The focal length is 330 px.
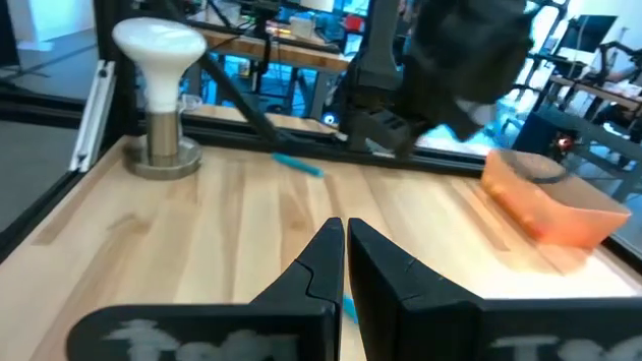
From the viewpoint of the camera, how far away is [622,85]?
2.902m

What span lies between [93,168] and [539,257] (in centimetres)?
58.0

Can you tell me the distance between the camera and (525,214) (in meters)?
0.488

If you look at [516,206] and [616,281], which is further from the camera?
[516,206]

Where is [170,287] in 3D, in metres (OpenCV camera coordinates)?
(-0.128, 0.091, 0.280)

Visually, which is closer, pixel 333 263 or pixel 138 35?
pixel 333 263

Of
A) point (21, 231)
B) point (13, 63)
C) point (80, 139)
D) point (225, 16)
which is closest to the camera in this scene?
point (21, 231)

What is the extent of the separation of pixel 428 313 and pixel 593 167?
150.39 inches

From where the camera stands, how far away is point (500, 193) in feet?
1.780

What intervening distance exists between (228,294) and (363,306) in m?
0.230

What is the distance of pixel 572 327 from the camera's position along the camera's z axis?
35mm

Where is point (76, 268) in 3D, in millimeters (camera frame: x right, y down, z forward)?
(-205, 74, 276)

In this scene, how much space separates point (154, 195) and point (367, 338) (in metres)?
0.363

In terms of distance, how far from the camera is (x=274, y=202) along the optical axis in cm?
42.0

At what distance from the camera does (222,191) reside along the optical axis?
416 millimetres

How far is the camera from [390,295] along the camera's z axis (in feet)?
0.215

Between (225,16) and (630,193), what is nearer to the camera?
(225,16)

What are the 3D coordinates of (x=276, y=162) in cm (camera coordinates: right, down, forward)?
(-6.9, -2.8, 51.4)

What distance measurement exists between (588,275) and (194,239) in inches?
19.06

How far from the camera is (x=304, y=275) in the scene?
6.8 centimetres

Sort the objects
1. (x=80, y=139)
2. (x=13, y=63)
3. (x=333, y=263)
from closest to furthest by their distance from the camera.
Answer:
(x=333, y=263), (x=80, y=139), (x=13, y=63)

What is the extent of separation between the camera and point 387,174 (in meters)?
0.558

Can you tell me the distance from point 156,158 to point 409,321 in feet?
1.417
